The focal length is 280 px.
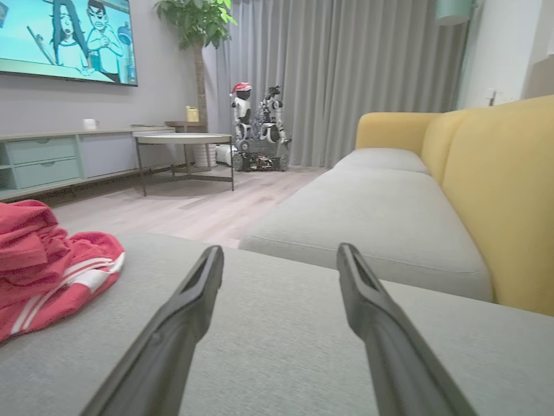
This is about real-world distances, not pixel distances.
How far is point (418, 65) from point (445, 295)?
3552 millimetres

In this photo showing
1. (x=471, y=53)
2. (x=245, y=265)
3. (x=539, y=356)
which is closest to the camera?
(x=539, y=356)

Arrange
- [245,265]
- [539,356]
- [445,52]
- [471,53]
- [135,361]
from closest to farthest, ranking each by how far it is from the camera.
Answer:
[135,361] < [539,356] < [245,265] < [471,53] < [445,52]

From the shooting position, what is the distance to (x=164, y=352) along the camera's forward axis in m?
0.066

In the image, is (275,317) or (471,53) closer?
(275,317)

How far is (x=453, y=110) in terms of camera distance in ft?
10.458

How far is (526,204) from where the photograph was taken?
1.709 feet

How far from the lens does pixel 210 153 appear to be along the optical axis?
3.561m

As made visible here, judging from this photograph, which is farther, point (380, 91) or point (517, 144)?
point (380, 91)

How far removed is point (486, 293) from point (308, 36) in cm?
375.7

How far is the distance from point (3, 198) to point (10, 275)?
6.218 feet

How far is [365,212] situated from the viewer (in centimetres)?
74.6

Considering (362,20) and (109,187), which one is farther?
(362,20)

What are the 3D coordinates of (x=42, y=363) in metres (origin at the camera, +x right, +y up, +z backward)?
(-0.228, -0.151, -0.257)

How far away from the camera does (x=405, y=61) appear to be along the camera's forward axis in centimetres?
326.0

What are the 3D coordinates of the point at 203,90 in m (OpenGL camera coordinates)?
(-0.881, 1.411, -3.537)

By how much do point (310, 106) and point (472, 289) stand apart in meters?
3.523

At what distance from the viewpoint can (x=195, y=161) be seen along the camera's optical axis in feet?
11.676

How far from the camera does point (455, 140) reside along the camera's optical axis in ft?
4.316

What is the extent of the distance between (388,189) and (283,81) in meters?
3.181

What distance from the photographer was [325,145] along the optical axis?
3.795 meters

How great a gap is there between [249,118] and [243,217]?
2.347 m

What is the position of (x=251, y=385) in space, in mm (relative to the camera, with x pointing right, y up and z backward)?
(-22, -153, -233)
